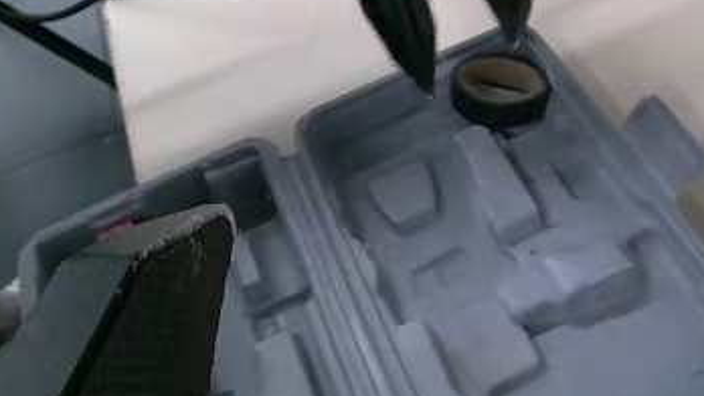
The estimated width of the tape roll at x=502, y=110 is 4.5 cm.
The image puts the tape roll at x=502, y=110 at a depth of 34.1 cm.
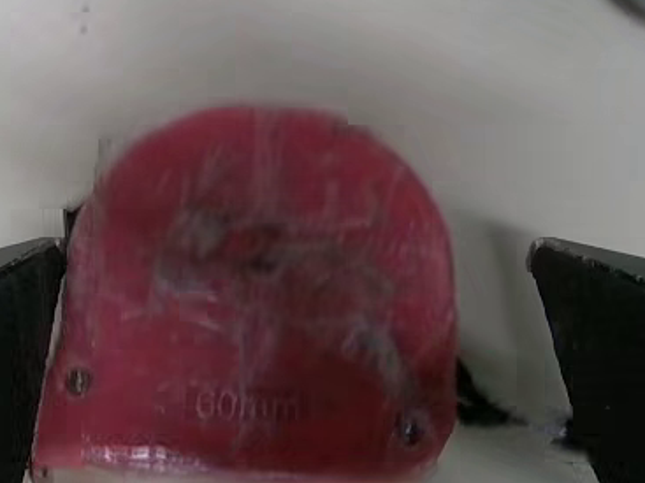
The estimated width of the red tape measure at x=260, y=299 is 5.4 cm.
The image puts the red tape measure at x=260, y=299 at a depth of 9.3 cm.
